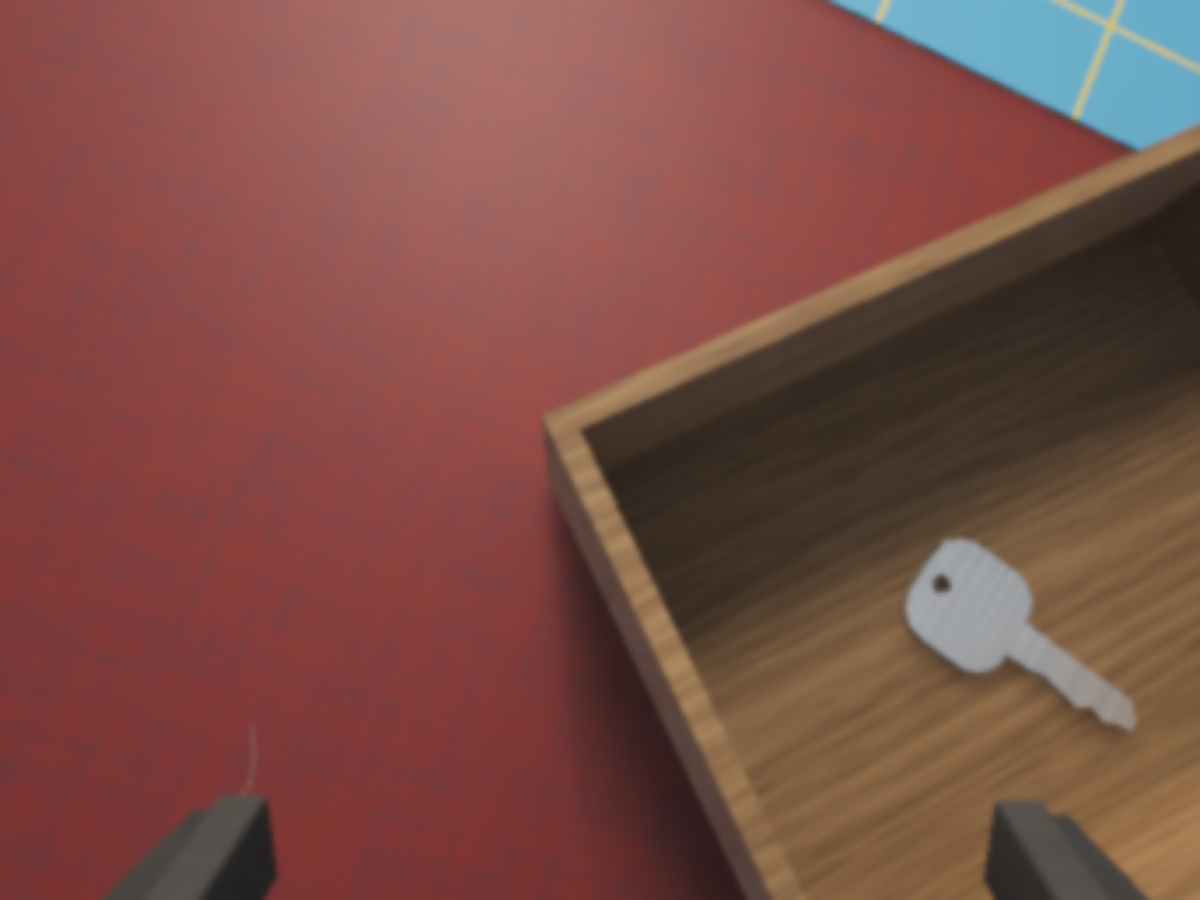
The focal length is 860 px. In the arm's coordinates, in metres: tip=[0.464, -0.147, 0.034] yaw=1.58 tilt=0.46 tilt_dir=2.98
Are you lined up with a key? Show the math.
Key: pixel (998, 628)
Spot straight below the gripper: (607, 765)
Offset right in the picture ≈ 0.078 m
Offset up in the picture ≈ 0.027 m
Picture right, in the arm's axes = (cos(yaw), sin(yaw)) = (cos(1.58), sin(1.58)) = (-0.009, 1.000)
Picture up, in the arm's axes = (-sin(yaw), cos(yaw)) = (-1.000, -0.009)
Move = offset right × picture right + offset up × picture up = 0.078 × (-0.009, 1.000) + 0.027 × (-1.000, -0.009) = (-0.028, 0.078) m
Goal = tip + move = (0.464, -0.147) + (-0.028, 0.078) = (0.436, -0.069) m
Length of the move = √((-0.028)² + 0.078²) = 0.083 m
Lined up (within 0.02 m)? 0.083 ≥ 0.02, so no
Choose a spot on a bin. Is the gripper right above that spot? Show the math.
Bin: pixel (1170, 523)
Spot straight below the gripper: (607, 765)
Offset right in the picture ≈ 0.120 m
Offset up in the picture ≈ 0.050 m
Picture right, in the arm's axes = (cos(yaw), sin(yaw)) = (cos(1.58), sin(1.58)) = (-0.009, 1.000)
Picture up, in the arm's axes = (-sin(yaw), cos(yaw)) = (-1.000, -0.009)
Move = offset right × picture right + offset up × picture up = 0.120 × (-0.009, 1.000) + 0.050 × (-1.000, -0.009) = (-0.051, 0.120) m
Goal = tip + move = (0.464, -0.147) + (-0.051, 0.120) = (0.413, -0.027) m
Length of the move = √((-0.051)² + 0.120²) = 0.130 m
Lined up (within 0.02 m)? 0.130 ≥ 0.02, so no
